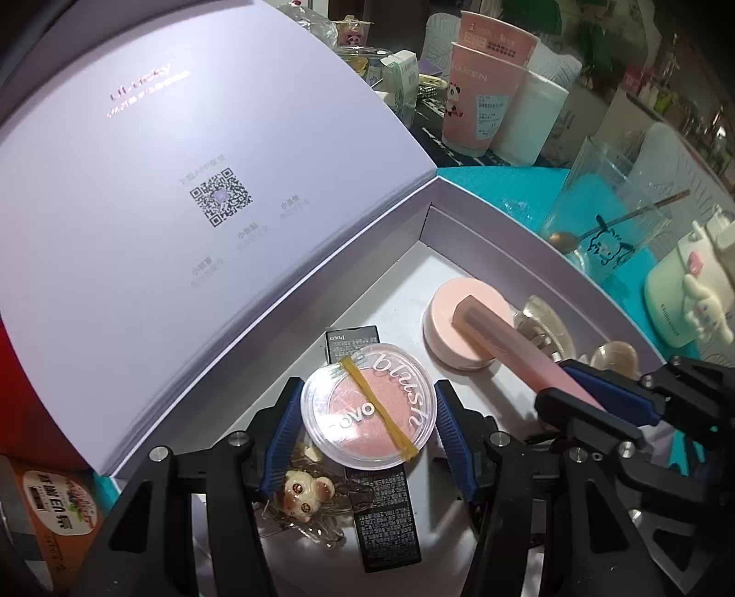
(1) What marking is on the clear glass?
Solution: It has a cartoon character drawn in black outline.
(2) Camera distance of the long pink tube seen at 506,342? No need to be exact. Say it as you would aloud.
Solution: twelve centimetres
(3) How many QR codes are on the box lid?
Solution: Just one
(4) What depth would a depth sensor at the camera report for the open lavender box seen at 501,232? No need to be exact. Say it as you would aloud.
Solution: fifteen centimetres
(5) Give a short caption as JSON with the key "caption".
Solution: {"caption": "A gripper holding a round blush over an open box of cosmetics"}
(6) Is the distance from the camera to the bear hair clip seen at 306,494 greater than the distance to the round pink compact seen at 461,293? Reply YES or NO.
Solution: NO
